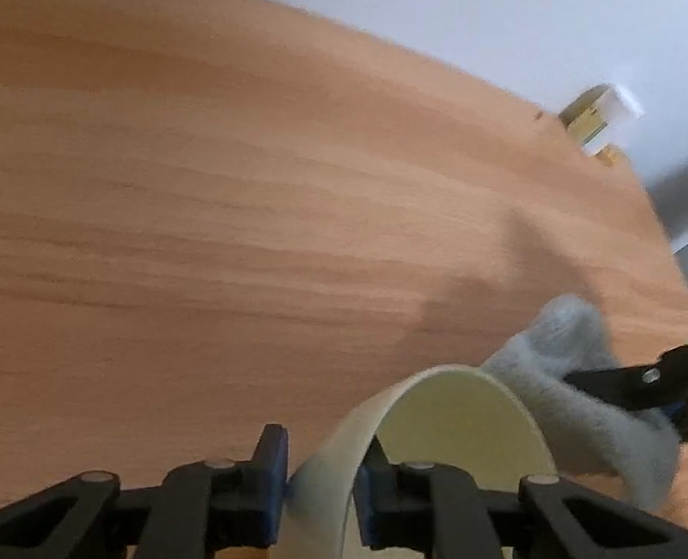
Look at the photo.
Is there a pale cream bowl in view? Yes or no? yes
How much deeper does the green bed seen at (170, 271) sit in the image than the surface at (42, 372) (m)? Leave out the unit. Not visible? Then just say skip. skip
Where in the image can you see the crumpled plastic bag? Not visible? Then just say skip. skip
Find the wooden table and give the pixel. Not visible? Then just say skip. (93, 236)
